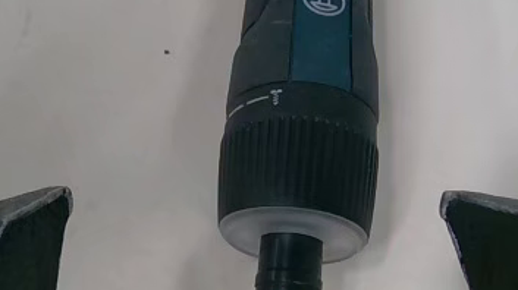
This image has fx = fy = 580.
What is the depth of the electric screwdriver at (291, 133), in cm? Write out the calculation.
True size: about 3.6 cm
Edges: (225, 133), (374, 133)
Apparent size = 374 - 225 = 149 px
Depth = focal length * true size / apparent size = 580 * 3.6 / 149 = 14.0 cm
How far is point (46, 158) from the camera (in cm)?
16.1
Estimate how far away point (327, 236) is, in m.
0.129
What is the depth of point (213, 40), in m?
0.183
